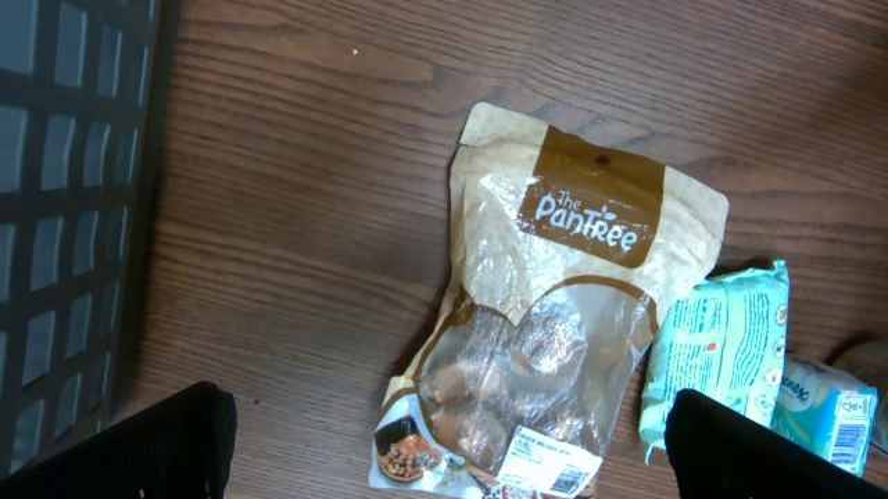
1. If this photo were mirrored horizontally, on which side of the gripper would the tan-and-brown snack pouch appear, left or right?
left
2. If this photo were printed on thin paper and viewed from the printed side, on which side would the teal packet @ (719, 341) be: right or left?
right
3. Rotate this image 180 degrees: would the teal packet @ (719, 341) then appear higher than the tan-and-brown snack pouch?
yes
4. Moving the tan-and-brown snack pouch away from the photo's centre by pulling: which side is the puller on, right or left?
right
